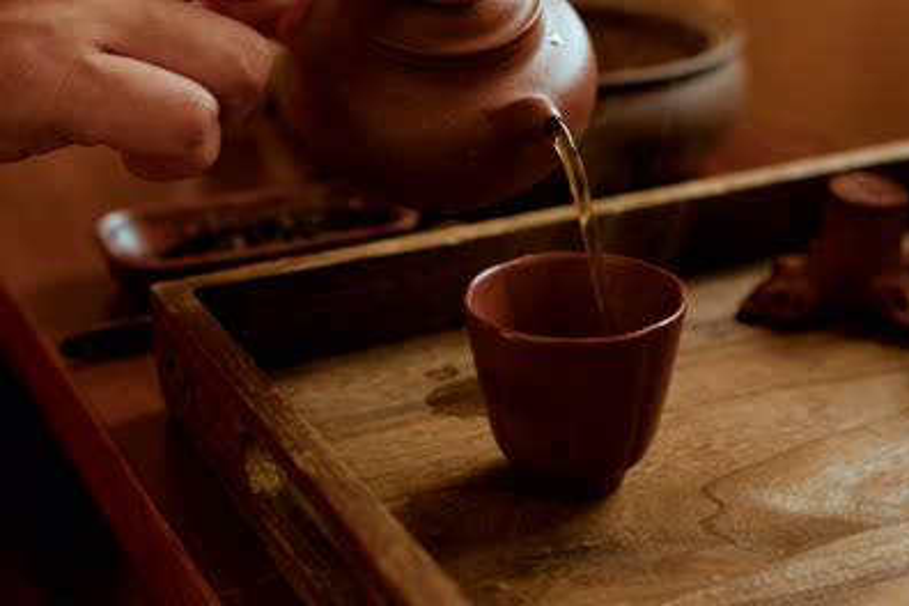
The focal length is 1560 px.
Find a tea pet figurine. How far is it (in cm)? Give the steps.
Pixel: (855, 267)
Edge pixels: (742, 304), (900, 255)
Size in pixels = √((900 − 742)² + (304 − 255)²) = 165 px
Real size ≈ 5.7 cm
Distance from the camera = focal length × real size / size in pixels = 1560 × 5.7 / 165 = 53.9 cm
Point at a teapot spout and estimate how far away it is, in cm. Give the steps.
Pixel: (526, 118)
Edge pixels: (490, 120), (558, 113)
Size in pixels = √((558 − 490)² + (120 − 113)²) = 68 px
Real size ≈ 1.8 cm
Distance from the camera = focal length × real size / size in pixels = 1560 × 1.8 / 68 = 41.3 cm
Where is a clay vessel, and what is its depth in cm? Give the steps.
Pixel: (575, 366)
Edge pixels: (568, 253), (581, 494)
Size in pixels = √((581 − 568)² + (494 − 253)²) = 241 px
Real size ≈ 6.4 cm
Distance from the camera = focal length × real size / size in pixels = 1560 × 6.4 / 241 = 41.4 cm
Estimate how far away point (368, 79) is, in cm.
41.0
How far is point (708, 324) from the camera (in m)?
0.55
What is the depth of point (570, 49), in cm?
42.5
